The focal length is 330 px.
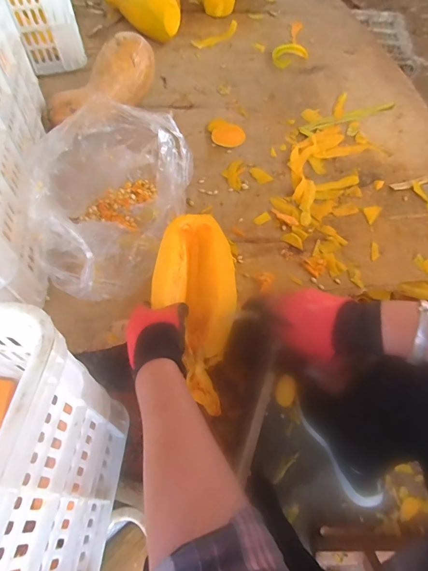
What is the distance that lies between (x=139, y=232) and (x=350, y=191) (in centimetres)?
42.7

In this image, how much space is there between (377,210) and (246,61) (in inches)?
22.38

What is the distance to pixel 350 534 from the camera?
688mm

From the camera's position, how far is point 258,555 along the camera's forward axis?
0.235 meters

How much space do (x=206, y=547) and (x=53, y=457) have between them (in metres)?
0.176

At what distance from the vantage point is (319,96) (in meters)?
0.824

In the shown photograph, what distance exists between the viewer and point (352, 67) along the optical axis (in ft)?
2.944

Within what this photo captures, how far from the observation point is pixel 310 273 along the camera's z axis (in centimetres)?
58.0

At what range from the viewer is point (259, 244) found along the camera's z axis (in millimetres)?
605

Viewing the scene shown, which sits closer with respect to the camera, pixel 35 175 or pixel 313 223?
pixel 35 175

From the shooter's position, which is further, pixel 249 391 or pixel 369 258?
pixel 249 391

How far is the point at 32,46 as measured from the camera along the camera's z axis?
30.34 inches

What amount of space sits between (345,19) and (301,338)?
1.207 meters

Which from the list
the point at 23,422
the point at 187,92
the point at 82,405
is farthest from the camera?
the point at 187,92

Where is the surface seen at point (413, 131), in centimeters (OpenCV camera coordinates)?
(46.8, -36.1, 78.2)

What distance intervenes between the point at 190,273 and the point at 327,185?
13.93 inches

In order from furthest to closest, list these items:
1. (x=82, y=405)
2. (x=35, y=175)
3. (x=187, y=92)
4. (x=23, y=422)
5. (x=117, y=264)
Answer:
(x=187, y=92)
(x=117, y=264)
(x=35, y=175)
(x=82, y=405)
(x=23, y=422)

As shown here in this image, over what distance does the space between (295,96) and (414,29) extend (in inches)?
64.17

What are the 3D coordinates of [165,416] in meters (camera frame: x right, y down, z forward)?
(-0.045, 0.123, 0.314)

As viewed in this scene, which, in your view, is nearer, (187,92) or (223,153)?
(223,153)

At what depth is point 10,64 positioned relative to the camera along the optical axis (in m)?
0.531

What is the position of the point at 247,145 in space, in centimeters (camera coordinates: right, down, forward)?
(7.2, -30.1, 71.9)

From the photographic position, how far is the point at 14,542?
266 millimetres
